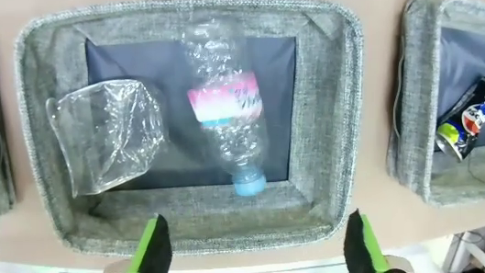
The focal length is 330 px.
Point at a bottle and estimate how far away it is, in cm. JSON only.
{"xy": [225, 98], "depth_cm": 27.9}
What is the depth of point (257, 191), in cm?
36.2
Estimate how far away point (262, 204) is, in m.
0.36
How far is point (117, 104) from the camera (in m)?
0.28
